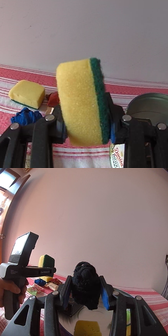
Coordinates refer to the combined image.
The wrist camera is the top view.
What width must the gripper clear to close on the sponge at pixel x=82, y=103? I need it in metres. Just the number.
0.036
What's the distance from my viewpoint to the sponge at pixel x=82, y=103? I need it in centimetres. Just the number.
8.6
